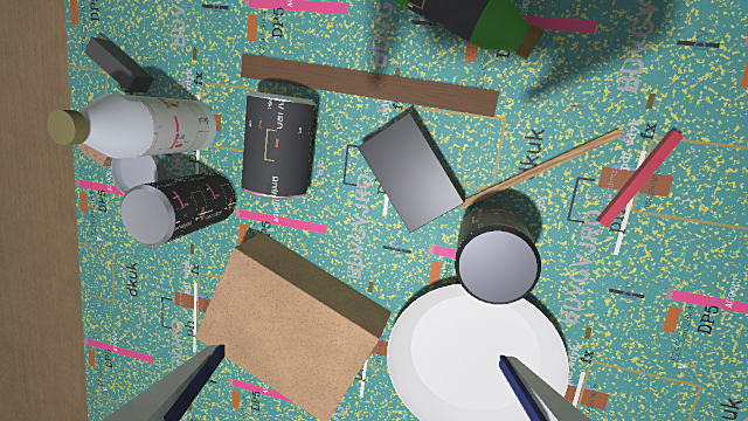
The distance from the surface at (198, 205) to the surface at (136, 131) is 98 millimeters.
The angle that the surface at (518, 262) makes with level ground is 0°.
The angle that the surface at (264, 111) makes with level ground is 1°.
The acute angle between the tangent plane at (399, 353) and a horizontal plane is 46°.
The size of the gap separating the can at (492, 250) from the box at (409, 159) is 15 millimeters.
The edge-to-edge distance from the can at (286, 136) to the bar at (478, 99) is 13 millimeters.
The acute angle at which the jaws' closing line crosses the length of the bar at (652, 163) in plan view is 62°.
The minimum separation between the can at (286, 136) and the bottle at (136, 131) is 67 millimeters.
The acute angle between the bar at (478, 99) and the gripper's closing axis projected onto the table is 7°.
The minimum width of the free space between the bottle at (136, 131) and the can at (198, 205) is 29 millimeters.
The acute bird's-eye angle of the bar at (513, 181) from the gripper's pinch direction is 31°.
